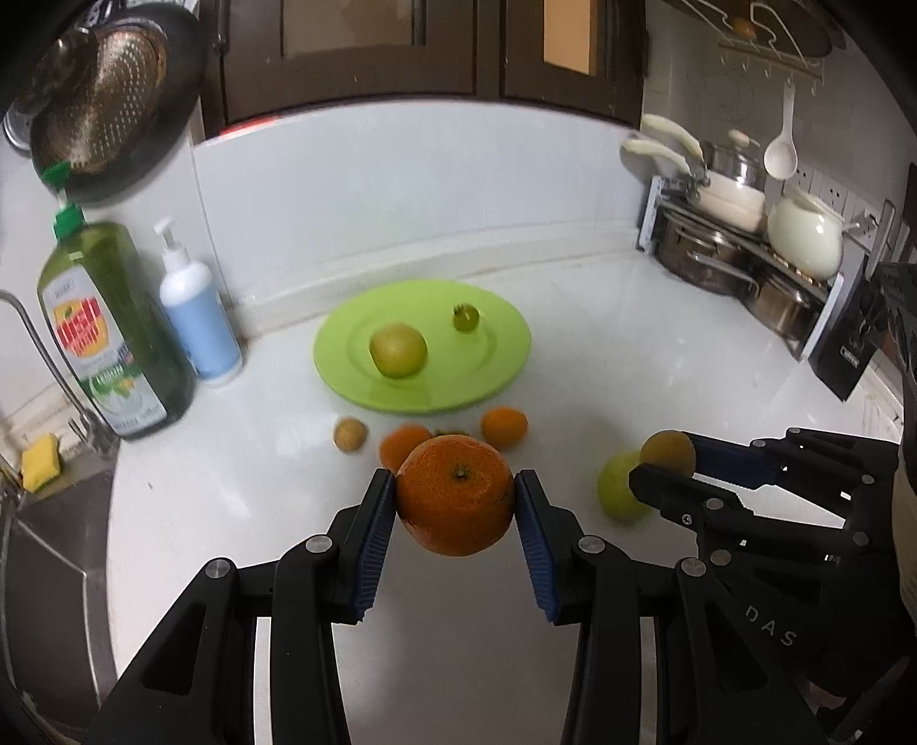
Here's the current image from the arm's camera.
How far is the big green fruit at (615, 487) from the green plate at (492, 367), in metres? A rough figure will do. Around 0.16 metres.
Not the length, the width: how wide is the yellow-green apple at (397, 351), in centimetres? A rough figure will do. It measures about 5 centimetres.
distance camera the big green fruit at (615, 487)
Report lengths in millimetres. Around 214 millimetres.
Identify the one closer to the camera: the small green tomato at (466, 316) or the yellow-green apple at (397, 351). The nearer one is the yellow-green apple.
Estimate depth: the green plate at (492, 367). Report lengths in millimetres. Maybe 329 millimetres.
